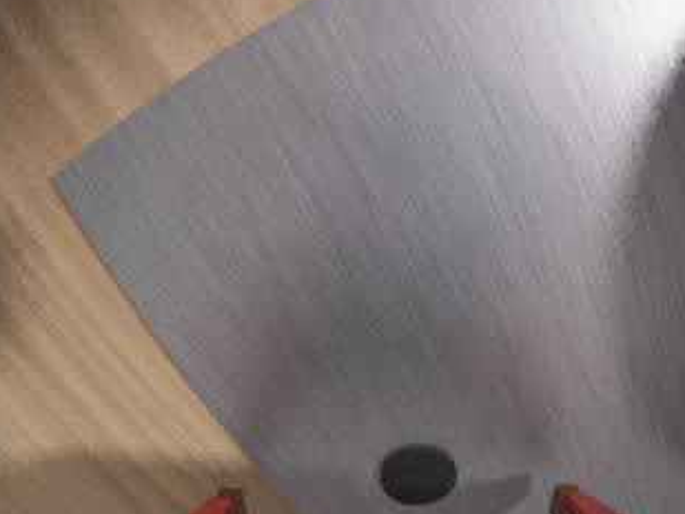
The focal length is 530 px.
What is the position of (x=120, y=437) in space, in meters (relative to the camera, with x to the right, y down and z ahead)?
(-0.061, 0.048, 0.131)

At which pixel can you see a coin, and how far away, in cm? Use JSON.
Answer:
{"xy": [417, 475], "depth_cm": 12.6}

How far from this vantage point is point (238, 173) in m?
0.106

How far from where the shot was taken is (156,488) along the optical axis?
13.7cm

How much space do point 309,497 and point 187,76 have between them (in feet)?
0.353

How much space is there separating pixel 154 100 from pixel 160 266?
0.118ft

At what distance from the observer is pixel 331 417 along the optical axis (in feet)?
0.404

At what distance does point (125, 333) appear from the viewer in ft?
0.396

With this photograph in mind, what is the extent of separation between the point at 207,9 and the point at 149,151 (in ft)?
0.103

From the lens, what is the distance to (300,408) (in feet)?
0.403

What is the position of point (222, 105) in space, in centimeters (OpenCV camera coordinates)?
(-2.4, -3.0, 10.2)

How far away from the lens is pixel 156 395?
0.414 ft

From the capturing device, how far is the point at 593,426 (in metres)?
0.122

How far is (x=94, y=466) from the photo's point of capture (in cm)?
13.5
